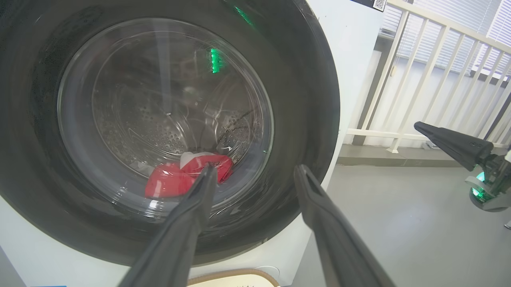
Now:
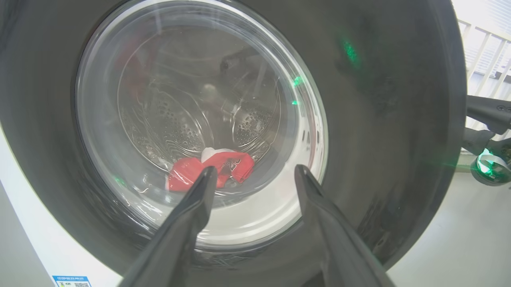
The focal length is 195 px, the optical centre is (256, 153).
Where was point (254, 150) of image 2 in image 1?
[234, 153]
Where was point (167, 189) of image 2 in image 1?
[146, 194]
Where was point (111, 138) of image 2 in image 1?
[83, 146]
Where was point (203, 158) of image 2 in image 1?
[181, 163]
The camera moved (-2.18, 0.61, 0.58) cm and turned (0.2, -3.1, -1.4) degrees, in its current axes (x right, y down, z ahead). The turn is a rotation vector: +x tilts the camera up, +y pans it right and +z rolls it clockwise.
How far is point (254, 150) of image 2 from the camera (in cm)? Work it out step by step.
Same point in image 1: (234, 153)
Lens distortion: small
Corrected for the turn = (234, 153) rotated by (-0.2, 3.1, 1.4) degrees = (245, 153)
Shift in x = 245 - 254 = -9 px, too small to triangulate
Depth ≈ 38.9 cm
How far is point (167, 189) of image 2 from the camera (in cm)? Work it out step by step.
Same point in image 1: (146, 194)
Lens distortion: small
Corrected for the turn = (146, 194) rotated by (-0.2, 3.1, 1.4) degrees = (158, 191)
Shift in x = 158 - 167 = -9 px, too small to triangulate
Depth ≈ 34.9 cm
